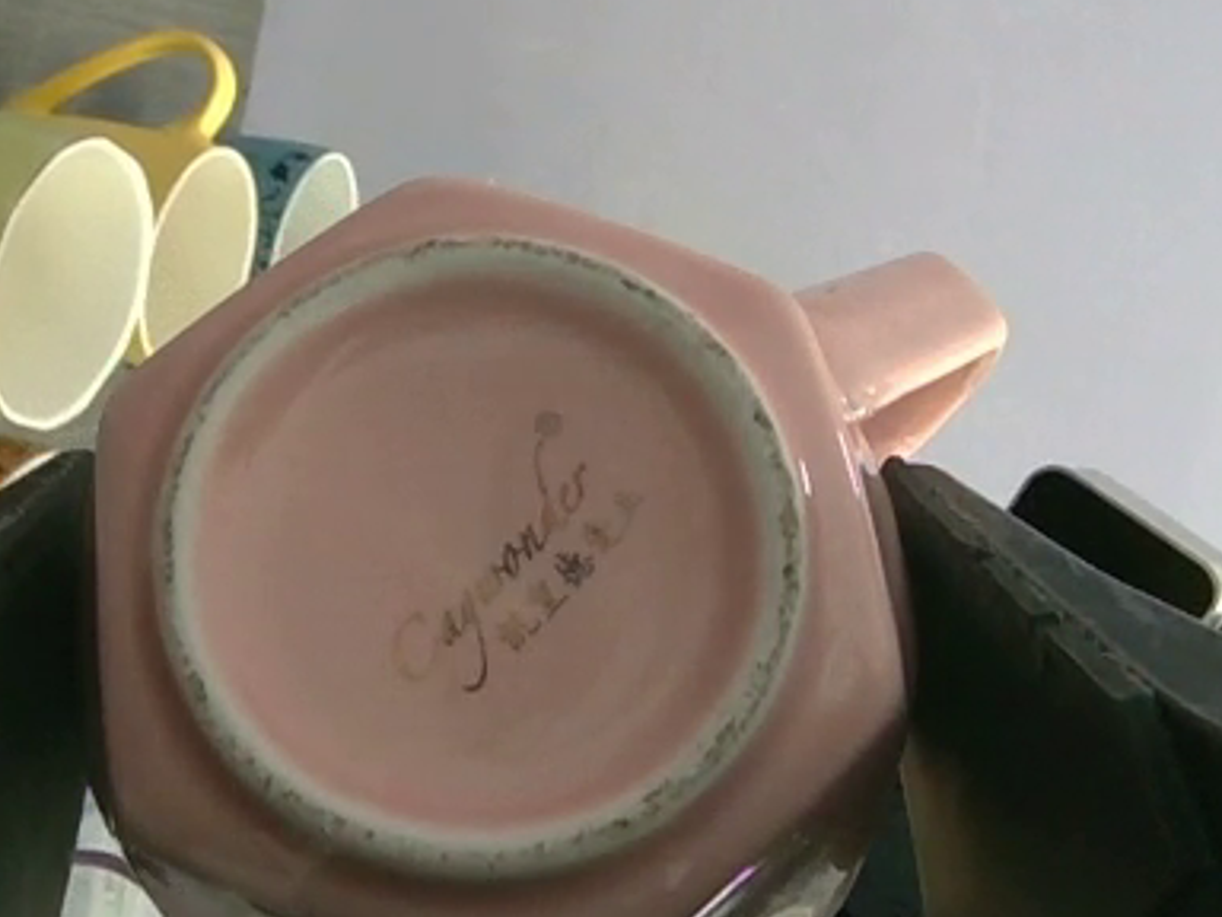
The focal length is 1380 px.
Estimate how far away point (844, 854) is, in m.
0.110
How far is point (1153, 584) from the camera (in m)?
0.256
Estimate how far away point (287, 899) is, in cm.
9.4
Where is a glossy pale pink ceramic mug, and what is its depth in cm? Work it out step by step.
Pixel: (507, 593)
Opposite edges: (101, 572), (902, 699)
Size in pixels = √((902 - 101)² + (699 - 572)²) = 811 px
Actual size ≈ 6.1 cm
Depth = focal length · actual size / size in pixels = 1380 · 6.1 / 811 = 10.4 cm
